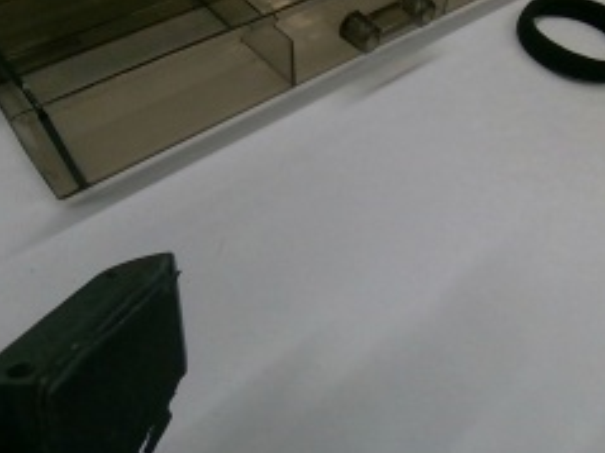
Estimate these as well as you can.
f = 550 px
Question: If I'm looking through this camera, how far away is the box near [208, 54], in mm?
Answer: 154

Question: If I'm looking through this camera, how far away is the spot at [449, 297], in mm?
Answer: 144

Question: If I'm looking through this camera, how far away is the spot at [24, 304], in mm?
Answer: 146

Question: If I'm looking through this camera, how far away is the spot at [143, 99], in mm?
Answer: 152

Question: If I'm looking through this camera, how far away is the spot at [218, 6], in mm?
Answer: 214

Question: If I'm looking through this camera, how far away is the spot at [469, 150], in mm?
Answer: 175

